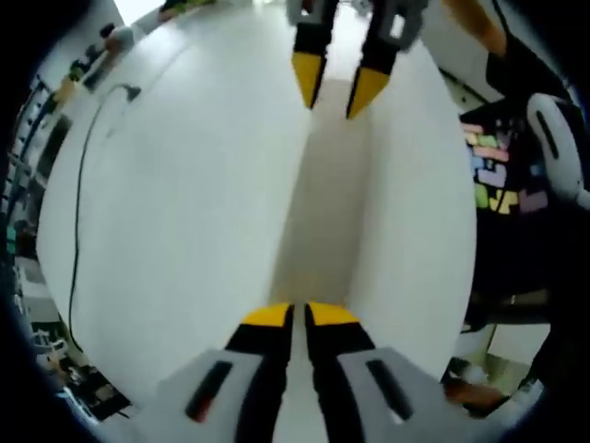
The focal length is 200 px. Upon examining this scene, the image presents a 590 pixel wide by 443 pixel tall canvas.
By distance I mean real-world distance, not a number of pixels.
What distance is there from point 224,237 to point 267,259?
4.3 cm

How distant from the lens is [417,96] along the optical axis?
0.670 ft

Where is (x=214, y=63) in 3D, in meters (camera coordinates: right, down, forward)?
(-0.145, -0.263, 0.222)

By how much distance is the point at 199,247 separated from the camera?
155 millimetres

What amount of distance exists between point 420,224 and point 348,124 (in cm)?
12.8

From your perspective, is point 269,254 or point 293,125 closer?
point 269,254

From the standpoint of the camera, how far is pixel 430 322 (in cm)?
13.9

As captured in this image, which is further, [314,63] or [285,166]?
[285,166]

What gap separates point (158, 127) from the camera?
19.0cm

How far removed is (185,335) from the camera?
13.5 centimetres

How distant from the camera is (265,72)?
0.209m

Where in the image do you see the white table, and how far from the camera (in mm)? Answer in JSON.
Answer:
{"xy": [184, 203], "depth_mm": 165}

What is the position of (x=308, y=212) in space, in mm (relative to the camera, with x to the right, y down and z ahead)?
(7, -5, 163)

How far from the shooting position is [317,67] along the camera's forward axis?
0.324ft

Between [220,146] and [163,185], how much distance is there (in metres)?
0.077

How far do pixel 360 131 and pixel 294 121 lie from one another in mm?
71

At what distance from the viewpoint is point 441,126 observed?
0.192m

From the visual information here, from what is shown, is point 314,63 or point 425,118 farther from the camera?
point 425,118
